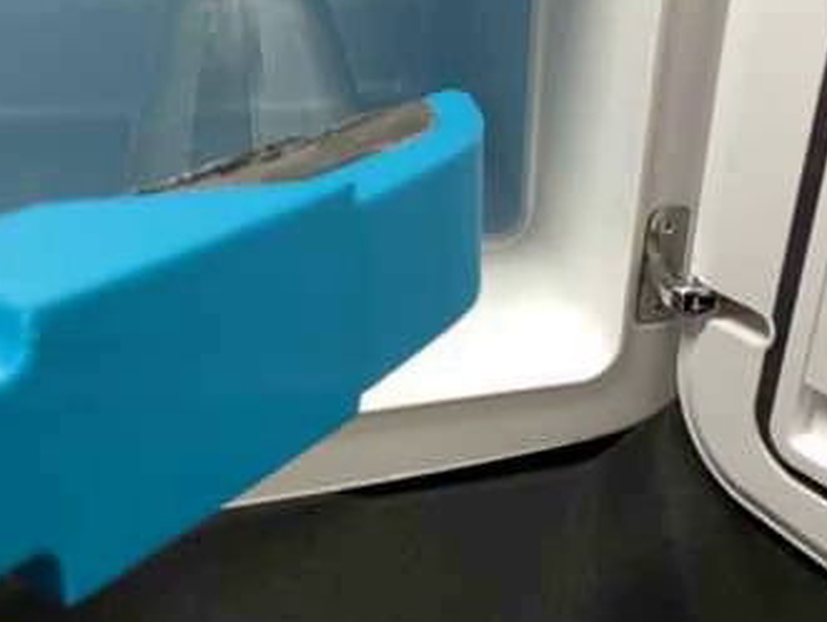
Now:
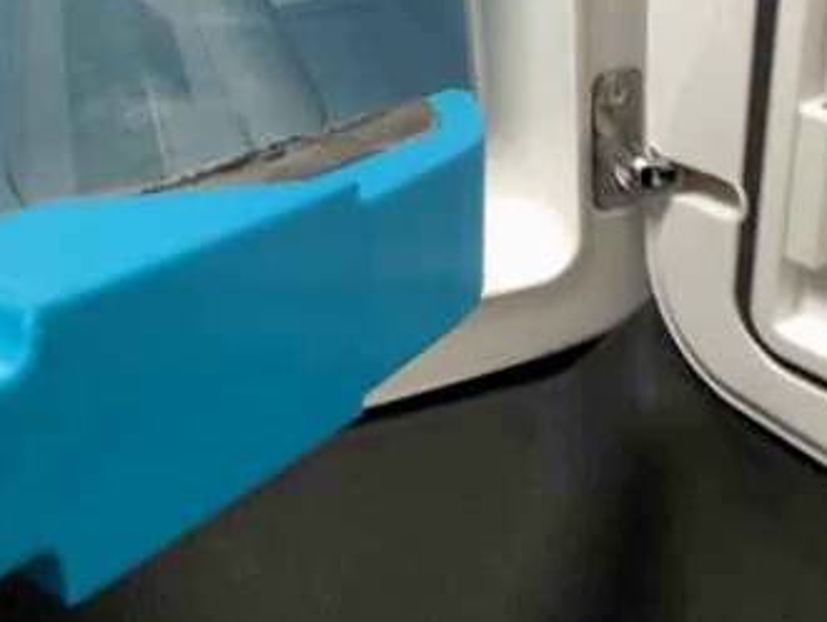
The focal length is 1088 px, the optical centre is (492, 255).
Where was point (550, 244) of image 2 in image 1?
[591, 349]
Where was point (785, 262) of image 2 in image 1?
[804, 387]
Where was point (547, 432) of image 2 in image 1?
[576, 513]
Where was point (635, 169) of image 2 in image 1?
[678, 293]
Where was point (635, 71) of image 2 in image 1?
[686, 210]
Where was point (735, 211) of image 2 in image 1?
[763, 339]
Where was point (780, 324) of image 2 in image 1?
[794, 439]
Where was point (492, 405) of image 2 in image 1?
[527, 484]
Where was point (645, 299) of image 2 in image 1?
[670, 402]
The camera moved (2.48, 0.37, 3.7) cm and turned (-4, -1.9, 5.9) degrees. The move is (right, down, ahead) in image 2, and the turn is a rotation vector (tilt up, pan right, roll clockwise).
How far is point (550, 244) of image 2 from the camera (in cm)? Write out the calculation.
In image 1: (591, 349)
Lens distortion: small
Without the rotation = (591, 349) rotated by (4, 1.9, -5.9) degrees = (632, 261)
Shift in x = 632 - 550 = 82 px
Pixels from centre = 632 - 492 = 140 px
Depth = (focal length × move right - pixels from centre × move ahead) / shift = (1088 × 2.48 - 140 × 3.7) / 82 = (2698.24 - 518) / 82 = 2180.24 / 82 = 26.6 cm
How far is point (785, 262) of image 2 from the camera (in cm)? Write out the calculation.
In image 1: (804, 387)
Lens distortion: small
Without the rotation = (804, 387) rotated by (4, 1.9, -5.9) degrees = (850, 277)
Shift in x = 850 - 785 = 65 px
Pixels from centre = 850 - 492 = 358 px
Depth = (focal length × move right - pixels from centre × move ahead) / shift = (1088 × 2.48 - 358 × 3.7) / 65 = (2698.24 - 1324.6) / 65 = 1373.64 / 65 = 21.1 cm
